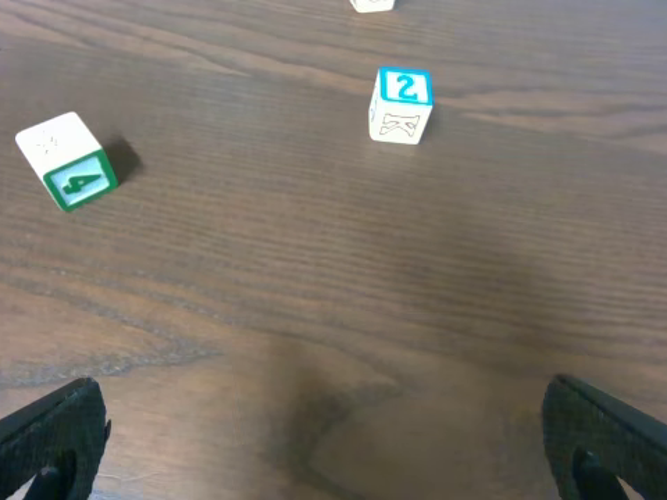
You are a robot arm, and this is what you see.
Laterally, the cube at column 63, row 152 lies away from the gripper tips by 12 cm left.
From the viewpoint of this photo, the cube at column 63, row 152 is 21 cm away.
